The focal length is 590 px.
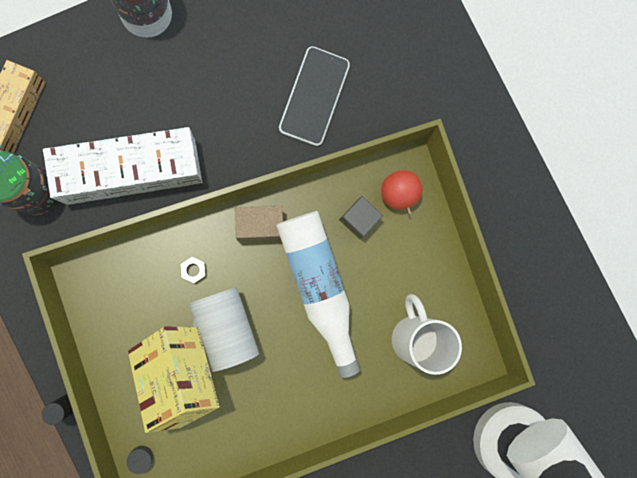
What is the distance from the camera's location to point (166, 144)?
2.633ft

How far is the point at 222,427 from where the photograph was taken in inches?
33.49

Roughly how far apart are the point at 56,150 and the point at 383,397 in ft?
1.898

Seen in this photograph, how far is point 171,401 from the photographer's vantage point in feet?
2.352

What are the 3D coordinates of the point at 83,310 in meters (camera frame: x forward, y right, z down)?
(0.843, -0.337, 0.102)

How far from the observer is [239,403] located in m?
0.856

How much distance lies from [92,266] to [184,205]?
0.175m

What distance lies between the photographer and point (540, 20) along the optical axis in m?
1.815

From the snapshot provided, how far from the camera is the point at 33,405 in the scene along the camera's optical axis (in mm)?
1407

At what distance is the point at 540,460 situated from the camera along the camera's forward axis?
0.708 metres

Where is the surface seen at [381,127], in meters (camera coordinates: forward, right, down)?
(0.911, 0.098, -0.173)

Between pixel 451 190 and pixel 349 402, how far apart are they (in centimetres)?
35.0

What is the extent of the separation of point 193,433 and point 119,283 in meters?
0.242

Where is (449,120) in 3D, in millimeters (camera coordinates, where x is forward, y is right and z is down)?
(923, 206, -186)

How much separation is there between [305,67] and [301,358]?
0.440 m

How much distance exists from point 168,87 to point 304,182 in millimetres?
249

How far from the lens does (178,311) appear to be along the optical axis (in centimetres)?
85.7

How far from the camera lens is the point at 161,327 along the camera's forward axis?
0.852m
